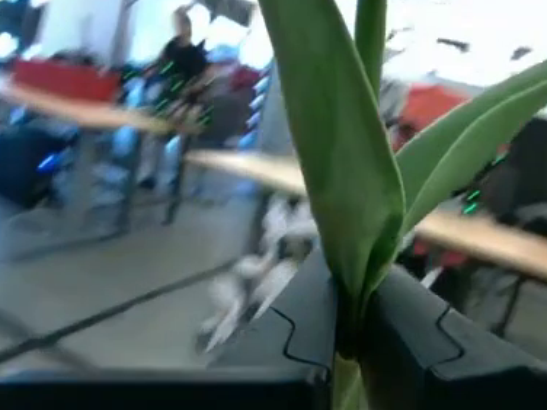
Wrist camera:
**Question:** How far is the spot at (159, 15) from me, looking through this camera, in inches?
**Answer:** About 162.5 in.

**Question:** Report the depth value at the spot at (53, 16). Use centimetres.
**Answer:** 388.9 cm, roughly.

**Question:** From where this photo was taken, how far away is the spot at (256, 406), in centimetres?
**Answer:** Looks like 3.5 cm.

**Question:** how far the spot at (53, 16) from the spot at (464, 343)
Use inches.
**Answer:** Best guess: 177.2 in.

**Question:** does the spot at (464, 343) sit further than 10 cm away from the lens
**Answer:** nope

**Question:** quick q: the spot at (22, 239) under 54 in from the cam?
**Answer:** nope

